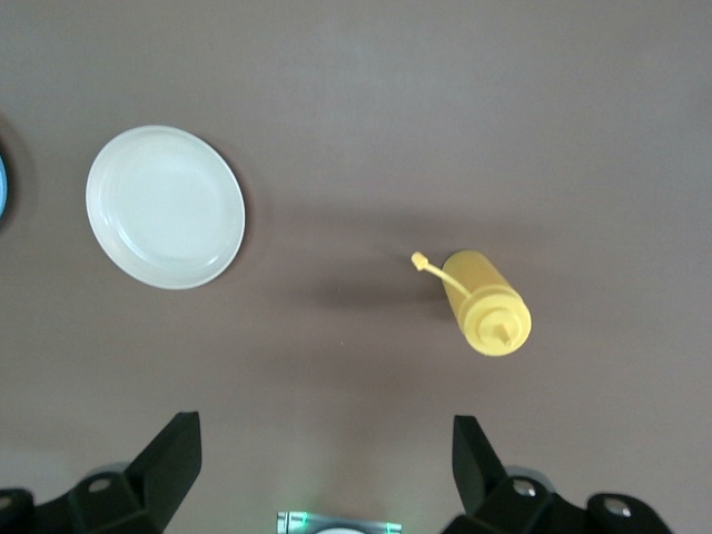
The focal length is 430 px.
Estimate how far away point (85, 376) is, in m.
0.627
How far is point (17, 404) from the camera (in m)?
0.646
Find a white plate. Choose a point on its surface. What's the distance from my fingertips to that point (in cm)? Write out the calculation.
Where the fingertips would meet: pixel (330, 425), depth ~ 16.4 cm
White plate: pixel (164, 195), depth ~ 53.8 cm
Forward = object depth - fingertip depth = 53.8 - 16.4 = 37.4 cm
Right of the fingertips ~ -23.3 cm
Down from the fingertips ~ -15.2 cm
Total distance = sqrt(forward**2 + right**2 + down**2) = sqrt(37.4**2 + (-23.3)**2 + (-15.2)**2) = 46.6 cm
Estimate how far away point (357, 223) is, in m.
0.538
